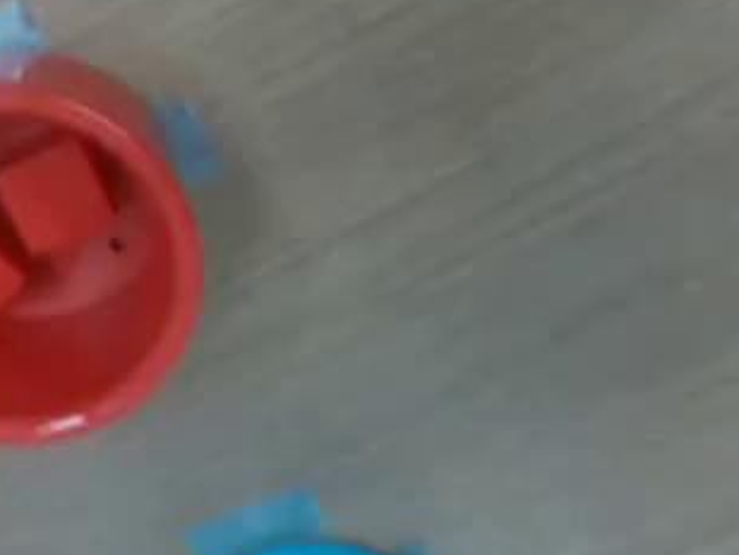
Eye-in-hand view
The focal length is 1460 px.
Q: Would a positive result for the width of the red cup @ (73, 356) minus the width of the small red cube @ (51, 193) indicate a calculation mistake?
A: no
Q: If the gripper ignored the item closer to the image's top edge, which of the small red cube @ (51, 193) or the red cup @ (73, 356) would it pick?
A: the red cup
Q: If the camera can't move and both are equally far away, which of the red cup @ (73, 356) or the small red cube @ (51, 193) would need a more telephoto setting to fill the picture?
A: the small red cube
